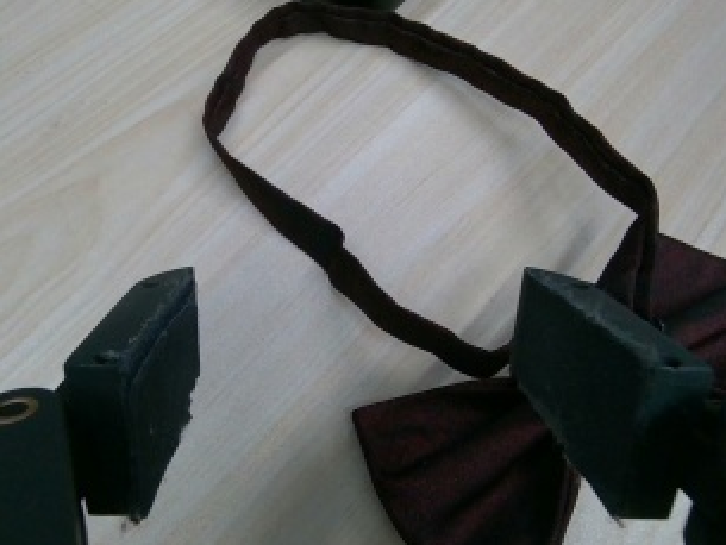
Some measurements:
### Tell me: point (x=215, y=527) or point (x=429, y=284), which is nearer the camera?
point (x=215, y=527)

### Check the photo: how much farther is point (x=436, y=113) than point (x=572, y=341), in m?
roughly 0.107 m

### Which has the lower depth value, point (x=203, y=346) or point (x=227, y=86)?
point (x=203, y=346)

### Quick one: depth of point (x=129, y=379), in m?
roughly 0.066 m

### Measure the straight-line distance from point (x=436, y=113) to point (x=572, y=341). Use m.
roughly 0.128 m

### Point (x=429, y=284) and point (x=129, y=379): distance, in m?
roughly 0.111 m

